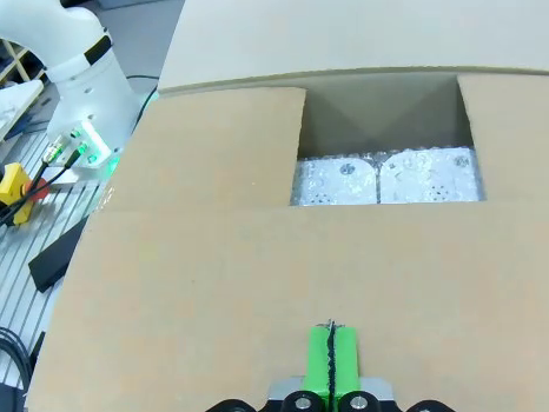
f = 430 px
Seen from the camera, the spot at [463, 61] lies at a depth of 26.5 centimetres.
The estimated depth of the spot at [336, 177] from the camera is 26.4 centimetres.
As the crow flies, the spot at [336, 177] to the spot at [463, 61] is 12.4 centimetres.
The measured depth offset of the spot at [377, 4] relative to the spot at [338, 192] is 4.9 centimetres.
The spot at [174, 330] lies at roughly 16.9 centimetres from the camera.
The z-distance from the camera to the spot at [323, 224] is 18.9 centimetres.
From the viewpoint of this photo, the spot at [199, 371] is 15.4 centimetres away.
